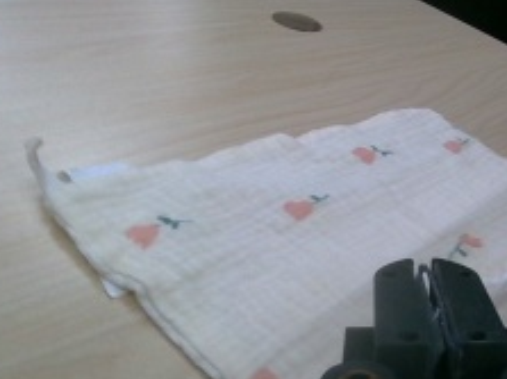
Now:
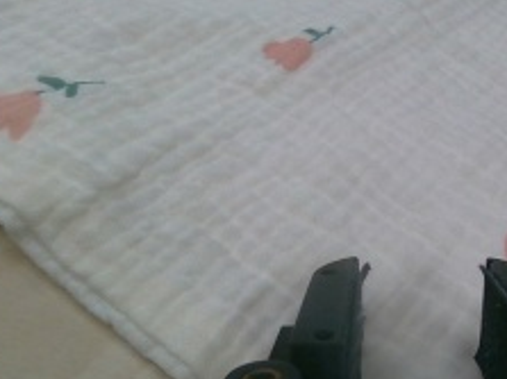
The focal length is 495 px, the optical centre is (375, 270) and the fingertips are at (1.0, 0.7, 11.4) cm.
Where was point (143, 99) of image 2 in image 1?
[212, 232]
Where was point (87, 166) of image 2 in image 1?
[179, 265]
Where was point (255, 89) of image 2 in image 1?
[276, 230]
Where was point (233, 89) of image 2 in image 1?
[263, 229]
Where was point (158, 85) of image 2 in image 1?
[220, 224]
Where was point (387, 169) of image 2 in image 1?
[347, 281]
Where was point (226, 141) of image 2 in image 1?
[254, 258]
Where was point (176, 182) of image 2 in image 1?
[224, 278]
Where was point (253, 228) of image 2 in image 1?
[262, 305]
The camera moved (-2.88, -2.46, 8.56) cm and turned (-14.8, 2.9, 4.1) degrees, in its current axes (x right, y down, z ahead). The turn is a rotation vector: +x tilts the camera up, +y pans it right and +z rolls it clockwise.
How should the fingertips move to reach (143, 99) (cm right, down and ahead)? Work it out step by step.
Match in image 1: (212, 232)
Lens distortion: small
Without the rotation = (212, 232) rotated by (14.8, -2.9, -4.1) degrees = (167, 110)
Shift in x = 167 − 143 = 24 px
Pixels from centre = 167 − 375 = -208 px
Depth = (focal length × move right − pixels from centre × move ahead) / shift = (495 × (-2.88) − (-208) × 8.56) / 24 = (-1425.6 − (-1780.48)) / 24 = 354.88 / 24 = 14.8 cm
Right of the camera = (x − centre x) × depth / focal length = (143 − 375) × 14.8 / 495 = -6.9 cm
Down from the camera = (y − centre y) × depth / focal length = (99 − 270) × 14.8 / 495 = -5.1 cm
Offset = (right, down, depth) − fingertips = (-6.9, -5.1, 14.8) − (1.0, 0.7, 11.4) = (-7.9, -5.8, 3.4) cm
Is that point where the fingertips would close? no
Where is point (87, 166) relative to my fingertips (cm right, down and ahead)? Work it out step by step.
Match in image 1: (179, 265)
Lens distortion: small
Without the rotation = (179, 265) rotated by (14.8, -2.9, -4.1) degrees = (138, 148)
Shift in x = 138 − 87 = 51 px
Pixels from centre = 138 − 375 = -237 px
Depth = (focal length × move right − pixels from centre × move ahead) / shift = (495 × (-2.88) − (-237) × 8.56) / 51 = (-1425.6 − (-2028.72)) / 51 = 603.12 / 51 = 11.8 cm
Right of the camera = (x − centre x) × depth / focal length = (87 − 375) × 11.8 / 495 = -6.9 cm
Down from the camera = (y − centre y) × depth / focal length = (166 − 270) × 11.8 / 495 = -2.5 cm
Offset = (right, down, depth) − fingertips = (-6.9, -2.5, 11.8) − (1.0, 0.7, 11.4) = (-7.9, -3.2, 0.4) cm
Is that point where the fingertips would close? no
